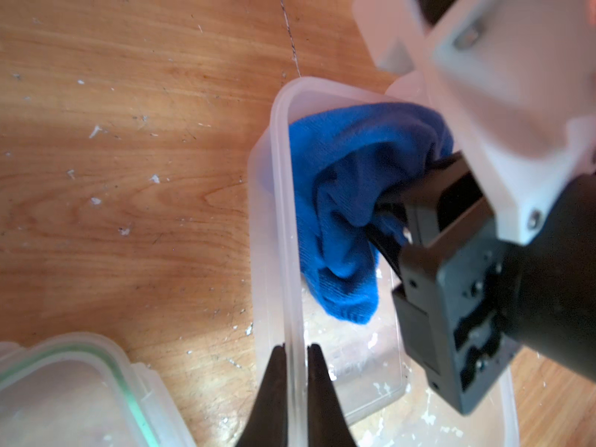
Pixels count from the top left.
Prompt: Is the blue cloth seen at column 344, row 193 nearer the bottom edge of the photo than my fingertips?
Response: no

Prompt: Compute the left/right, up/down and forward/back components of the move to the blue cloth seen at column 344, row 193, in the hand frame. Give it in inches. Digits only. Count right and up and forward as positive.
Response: 1.0, 1.6, 2.3

